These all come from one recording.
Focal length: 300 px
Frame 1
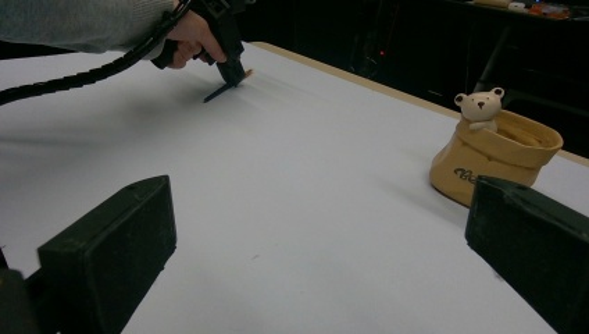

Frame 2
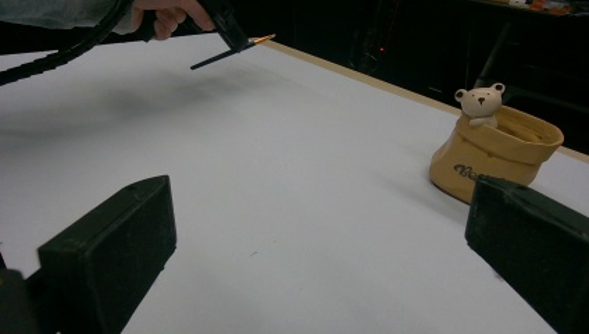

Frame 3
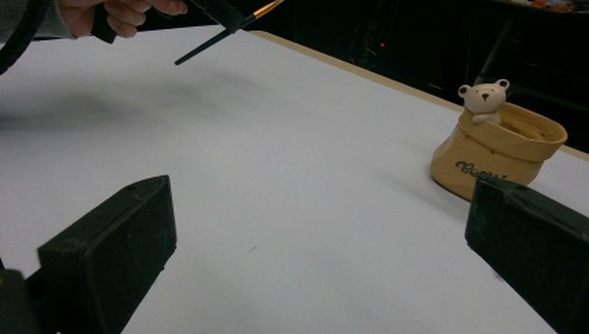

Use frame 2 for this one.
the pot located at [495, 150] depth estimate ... 24.7 cm.
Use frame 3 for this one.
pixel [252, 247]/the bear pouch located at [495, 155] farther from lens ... The bear pouch located at [495, 155].
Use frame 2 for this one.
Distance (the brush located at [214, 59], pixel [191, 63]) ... 8.8 cm.
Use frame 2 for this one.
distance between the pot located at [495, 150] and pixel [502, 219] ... 20.4 cm.
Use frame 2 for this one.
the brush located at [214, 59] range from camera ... 45.1 cm.
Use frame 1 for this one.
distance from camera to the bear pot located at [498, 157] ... 24.8 cm.
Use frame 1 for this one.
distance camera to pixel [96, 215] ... 6.3 cm.
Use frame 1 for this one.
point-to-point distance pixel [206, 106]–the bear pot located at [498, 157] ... 33.4 cm.
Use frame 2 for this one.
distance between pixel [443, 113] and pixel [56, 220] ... 47.7 cm.
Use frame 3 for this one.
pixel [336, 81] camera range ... 49.2 cm.
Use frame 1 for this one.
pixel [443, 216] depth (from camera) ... 27.2 cm.
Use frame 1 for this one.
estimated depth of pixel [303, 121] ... 39.8 cm.
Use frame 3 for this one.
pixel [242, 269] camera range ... 20.0 cm.
